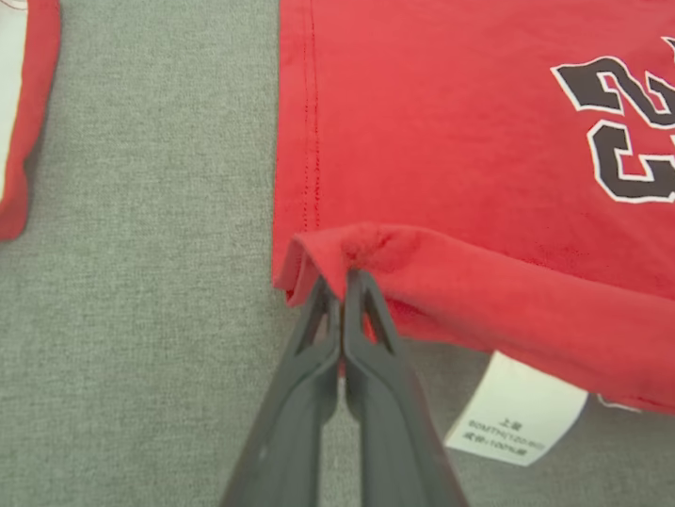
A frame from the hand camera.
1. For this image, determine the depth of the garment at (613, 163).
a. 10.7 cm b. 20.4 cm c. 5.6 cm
b. 20.4 cm
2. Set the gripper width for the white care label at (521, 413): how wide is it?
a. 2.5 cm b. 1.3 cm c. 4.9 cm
a. 2.5 cm
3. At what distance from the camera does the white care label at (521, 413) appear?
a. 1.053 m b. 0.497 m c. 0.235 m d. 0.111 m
d. 0.111 m
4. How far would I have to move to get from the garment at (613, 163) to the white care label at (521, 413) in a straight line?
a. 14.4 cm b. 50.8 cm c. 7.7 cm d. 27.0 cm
a. 14.4 cm
